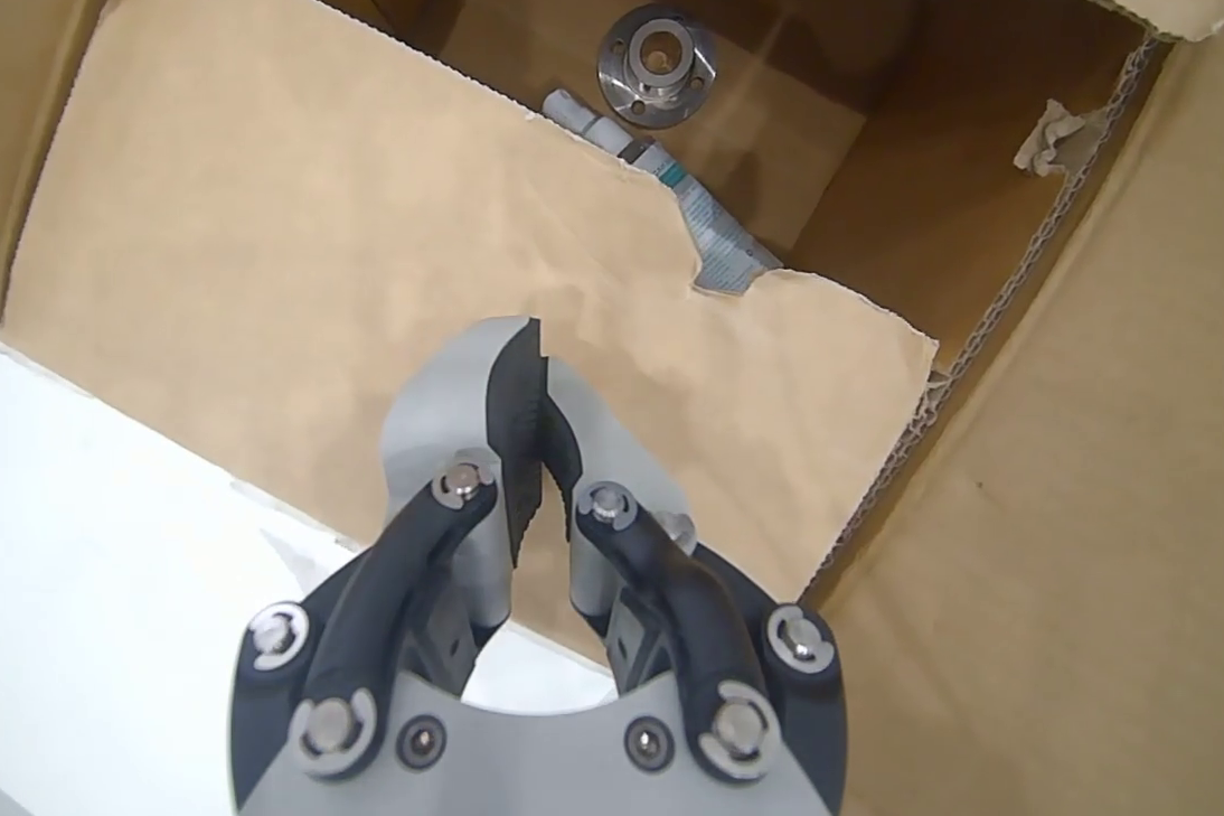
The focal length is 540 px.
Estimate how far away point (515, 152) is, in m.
0.129
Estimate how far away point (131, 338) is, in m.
0.140
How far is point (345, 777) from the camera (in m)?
0.054
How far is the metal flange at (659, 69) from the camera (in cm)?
26.3
